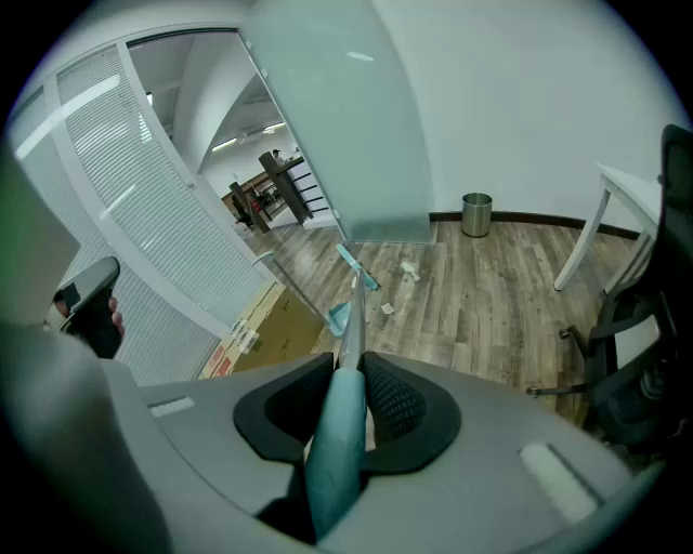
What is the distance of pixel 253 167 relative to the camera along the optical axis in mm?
4312

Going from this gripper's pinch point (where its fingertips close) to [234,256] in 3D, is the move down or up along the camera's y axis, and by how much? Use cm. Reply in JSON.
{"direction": "up", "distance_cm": 14.9}

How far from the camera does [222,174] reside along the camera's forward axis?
3.764 m

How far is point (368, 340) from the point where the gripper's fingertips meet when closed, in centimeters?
91.5

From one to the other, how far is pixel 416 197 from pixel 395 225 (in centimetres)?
31.8

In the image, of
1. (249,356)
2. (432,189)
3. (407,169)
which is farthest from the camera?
(432,189)

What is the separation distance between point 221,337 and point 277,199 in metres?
4.356

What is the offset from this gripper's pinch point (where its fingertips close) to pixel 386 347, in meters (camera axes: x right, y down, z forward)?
(0.218, 0.371, 0.760)

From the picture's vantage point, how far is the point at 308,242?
2178 mm

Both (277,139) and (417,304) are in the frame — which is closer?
(417,304)

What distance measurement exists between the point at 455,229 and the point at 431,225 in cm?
23.4

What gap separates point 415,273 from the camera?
1143mm

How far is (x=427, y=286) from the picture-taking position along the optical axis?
1.031 m

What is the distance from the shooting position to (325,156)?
1.123 m

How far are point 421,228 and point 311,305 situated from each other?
100.6 centimetres

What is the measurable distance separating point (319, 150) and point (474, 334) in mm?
1625

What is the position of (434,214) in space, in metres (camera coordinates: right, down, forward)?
(0.817, -0.558, 1.400)

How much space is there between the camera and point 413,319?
0.916 metres

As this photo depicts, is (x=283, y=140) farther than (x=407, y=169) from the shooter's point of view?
Yes

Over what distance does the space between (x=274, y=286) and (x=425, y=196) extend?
1.135 meters

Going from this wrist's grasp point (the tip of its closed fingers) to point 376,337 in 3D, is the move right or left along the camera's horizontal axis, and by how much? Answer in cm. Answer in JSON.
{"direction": "right", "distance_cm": 17.2}

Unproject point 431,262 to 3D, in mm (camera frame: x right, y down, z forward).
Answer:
(619, -82, 1145)

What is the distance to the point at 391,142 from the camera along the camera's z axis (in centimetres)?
83.6

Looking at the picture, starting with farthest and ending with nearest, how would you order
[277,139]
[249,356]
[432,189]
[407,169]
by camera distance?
[277,139], [432,189], [407,169], [249,356]

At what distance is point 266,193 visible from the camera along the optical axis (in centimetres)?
388.8

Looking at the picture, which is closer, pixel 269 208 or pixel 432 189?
pixel 432 189

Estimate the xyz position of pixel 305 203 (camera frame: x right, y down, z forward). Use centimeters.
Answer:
(-67.3, -108.8, 239.5)
